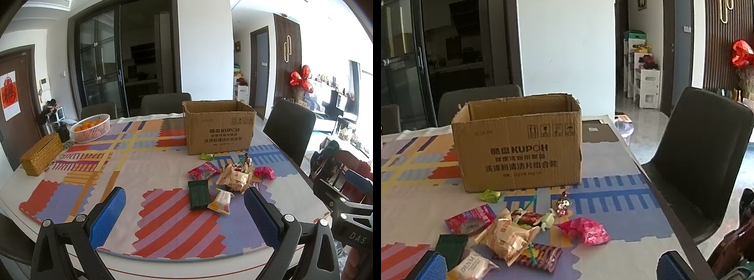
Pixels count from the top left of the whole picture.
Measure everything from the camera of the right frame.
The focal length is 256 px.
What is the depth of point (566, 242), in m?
0.37
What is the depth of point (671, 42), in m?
2.98
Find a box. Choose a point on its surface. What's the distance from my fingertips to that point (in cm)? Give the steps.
Where the fingertips would meet: pixel (554, 246), depth ≈ 12.9 cm
Box: pixel (519, 143), depth ≈ 44.4 cm
Forward = object depth - fingertip depth = 44.4 - 12.9 = 31.5 cm
Right of the fingertips ≈ -5.9 cm
Down from the fingertips ≈ -9.3 cm
Straight-line distance = √(forward² + right² + down²) = √(31.5² + (-5.9)² + (-9.3)²) = 33.4 cm
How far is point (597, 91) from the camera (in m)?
1.57
